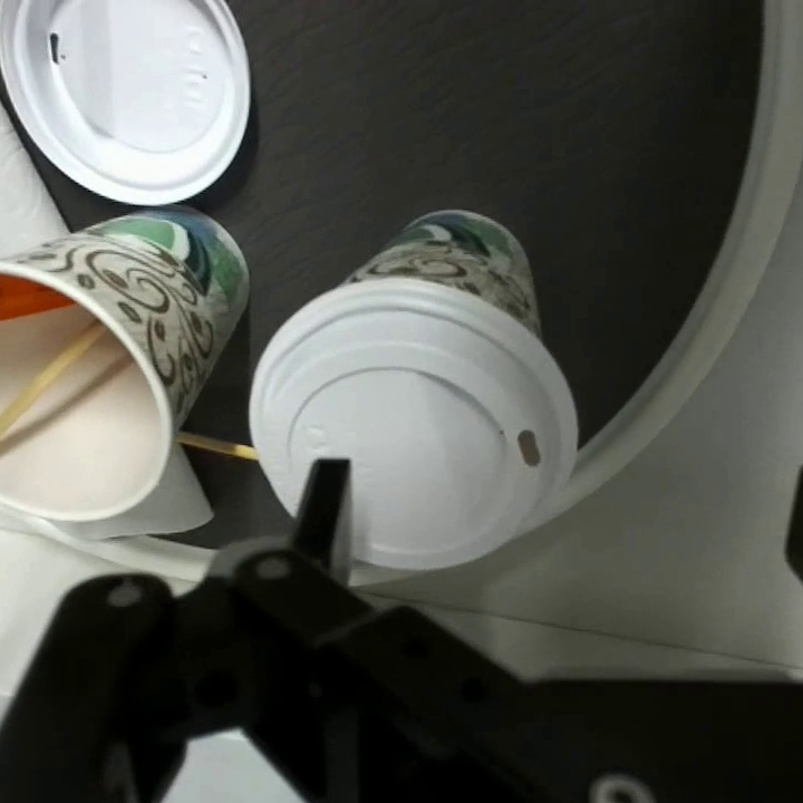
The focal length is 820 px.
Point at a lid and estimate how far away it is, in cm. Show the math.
Position in the image: (124, 68)
Endpoints: (12, 103), (249, 103)
Size in pixels = 249 - 12 = 237 px
Physical size ≈ 8.8 cm
Depth = focal length · physical size / size in pixels = 820 · 8.8 / 237 = 30.4 cm
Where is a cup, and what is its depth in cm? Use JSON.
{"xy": [89, 470], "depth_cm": 28.2}
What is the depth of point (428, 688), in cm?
8.4
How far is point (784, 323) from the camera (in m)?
0.323
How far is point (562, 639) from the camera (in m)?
0.423
